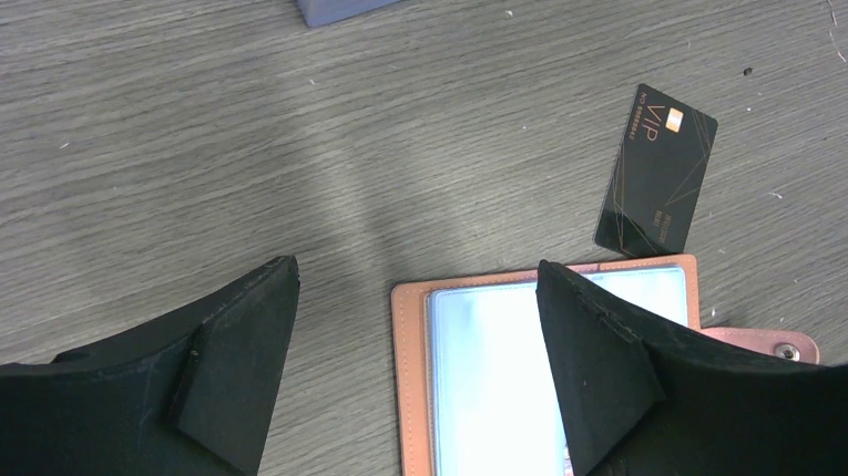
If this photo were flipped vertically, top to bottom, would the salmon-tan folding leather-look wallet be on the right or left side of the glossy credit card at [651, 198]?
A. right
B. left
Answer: B
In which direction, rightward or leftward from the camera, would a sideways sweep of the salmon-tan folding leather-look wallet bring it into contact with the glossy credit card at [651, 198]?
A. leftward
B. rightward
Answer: B
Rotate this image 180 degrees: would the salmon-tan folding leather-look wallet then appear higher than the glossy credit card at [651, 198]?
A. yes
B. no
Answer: A
